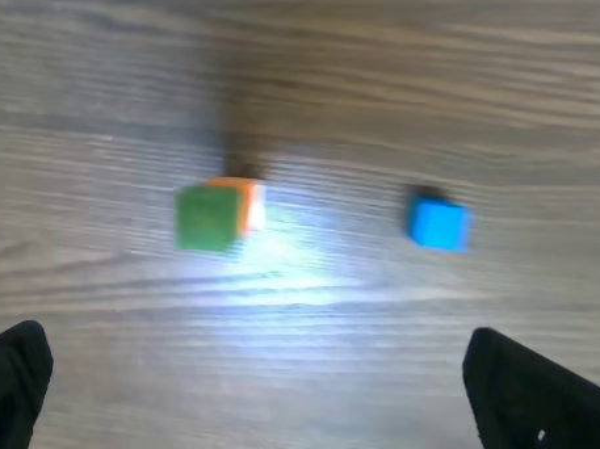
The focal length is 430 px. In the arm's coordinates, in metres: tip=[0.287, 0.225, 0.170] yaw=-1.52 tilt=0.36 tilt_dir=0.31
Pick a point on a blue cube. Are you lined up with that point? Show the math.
Blue cube: at (439, 218)
Going straight down, the gripper lands at: (287, 222)
Offset right in the image ≈ 0.088 m
Offset up in the image ≈ 0.010 m
Image right, in the arm's axes = (cos(yaw), sin(yaw)) = (cos(-1.52), sin(-1.52)) = (0.051, -0.999)
Image up, in the arm's axes = (-sin(yaw), cos(yaw)) = (0.999, 0.051)
Move = offset right × image right + offset up × image up = 0.088 × (0.051, -0.999) + 0.010 × (0.999, 0.051) = (0.014, -0.087) m
Target = tip + move = (0.287, 0.225) + (0.014, -0.087) = (0.301, 0.138) m
Distance to move = √(0.014² + (-0.087)²) = 0.088 m
Lined up (within 0.02 m)? 0.088 ≥ 0.02, so no
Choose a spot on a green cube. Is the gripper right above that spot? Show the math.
Green cube: at (209, 205)
Going straight down, the gripper lands at: (287, 222)
Offset right in the image ≈ -0.029 m
Offset up in the image ≈ 0.022 m
Image right, in the arm's axes = (cos(yaw), sin(yaw)) = (cos(-1.52), sin(-1.52)) = (0.051, -0.999)
Image up, in the arm's axes = (-sin(yaw), cos(yaw)) = (0.999, 0.051)
Move = offset right × image right + offset up × image up = -0.029 × (0.051, -0.999) + 0.022 × (0.999, 0.051) = (0.020, 0.030) m
Target = tip + move = (0.287, 0.225) + (0.020, 0.030) = (0.307, 0.255) m
Distance to move = √(0.020² + 0.030²) = 0.036 m
Lined up (within 0.02 m)? 0.036 ≥ 0.02, so no
